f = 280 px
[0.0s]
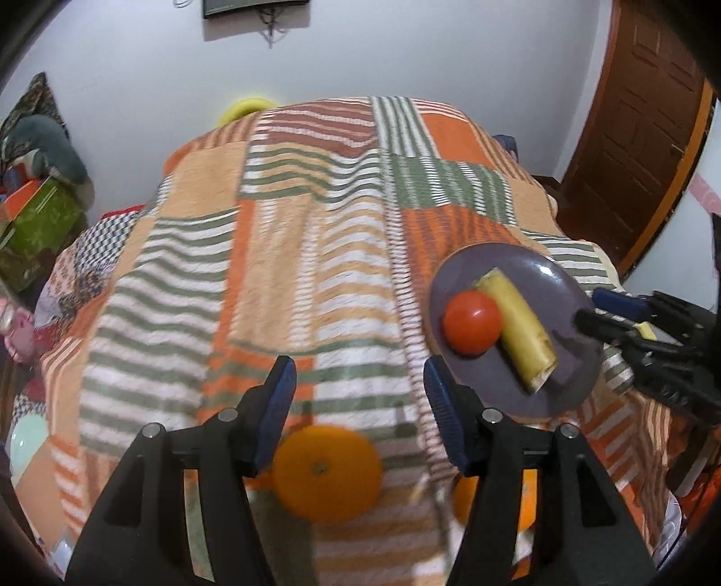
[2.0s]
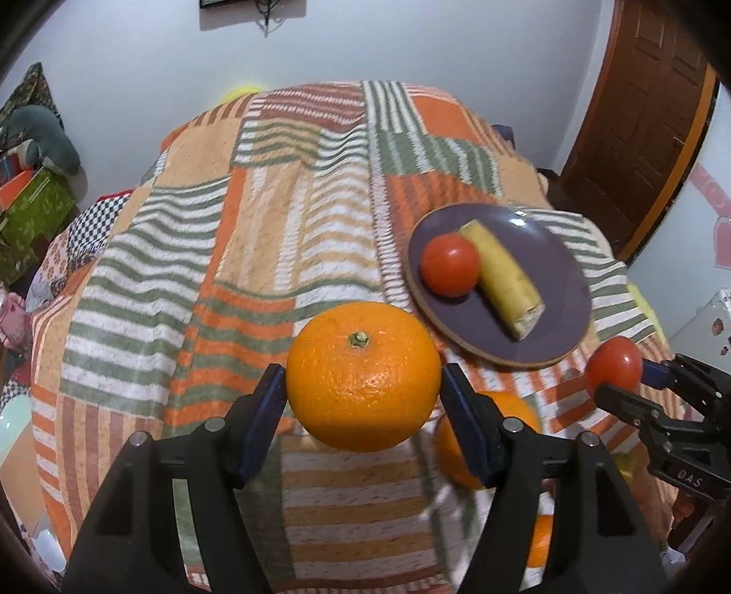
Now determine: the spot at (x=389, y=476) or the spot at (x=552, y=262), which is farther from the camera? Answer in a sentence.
Looking at the spot at (x=389, y=476) and the spot at (x=552, y=262), the one further back is the spot at (x=552, y=262).
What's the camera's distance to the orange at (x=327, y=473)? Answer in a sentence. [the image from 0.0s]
The range from the camera to the orange at (x=327, y=473) is 126 mm.
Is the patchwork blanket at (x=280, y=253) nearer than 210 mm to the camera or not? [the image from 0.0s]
no
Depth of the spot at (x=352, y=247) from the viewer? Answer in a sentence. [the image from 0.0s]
The z-distance from the camera to the spot at (x=352, y=247) is 267 mm.
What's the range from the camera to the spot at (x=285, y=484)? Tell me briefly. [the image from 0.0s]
The camera depth at the spot at (x=285, y=484) is 122 mm.
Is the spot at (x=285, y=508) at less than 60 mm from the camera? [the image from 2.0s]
no
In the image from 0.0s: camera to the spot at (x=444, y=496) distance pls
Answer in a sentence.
The distance from the camera to the spot at (x=444, y=496) is 145 mm.
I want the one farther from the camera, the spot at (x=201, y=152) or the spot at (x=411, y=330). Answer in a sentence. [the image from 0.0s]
Looking at the spot at (x=201, y=152) and the spot at (x=411, y=330), the one further back is the spot at (x=201, y=152).
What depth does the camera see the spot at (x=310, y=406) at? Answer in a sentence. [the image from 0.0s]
The estimated depth of the spot at (x=310, y=406) from the camera is 190 mm.
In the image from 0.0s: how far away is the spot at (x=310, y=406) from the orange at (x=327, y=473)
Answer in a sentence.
The distance of the orange at (x=327, y=473) from the spot at (x=310, y=406) is about 69 mm.
